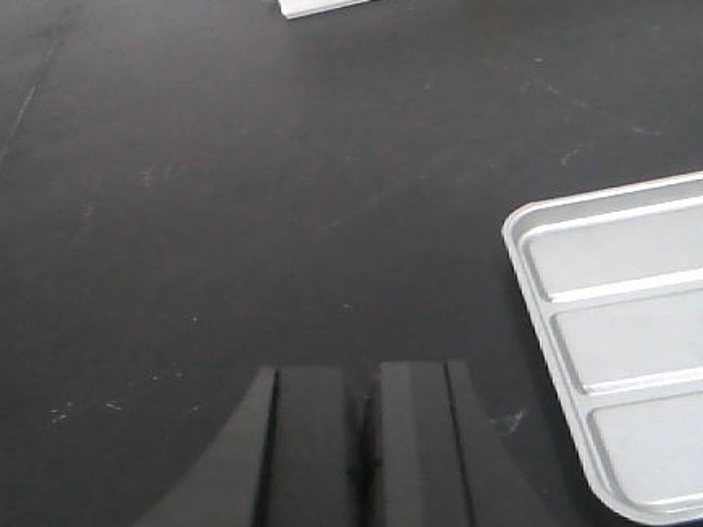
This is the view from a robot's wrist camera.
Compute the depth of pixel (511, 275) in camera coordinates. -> 32 cm
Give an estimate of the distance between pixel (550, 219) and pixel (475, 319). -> 6 cm
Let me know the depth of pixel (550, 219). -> 34 cm
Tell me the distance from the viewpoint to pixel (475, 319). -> 31 cm
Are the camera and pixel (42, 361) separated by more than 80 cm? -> no
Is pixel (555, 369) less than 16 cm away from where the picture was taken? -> no
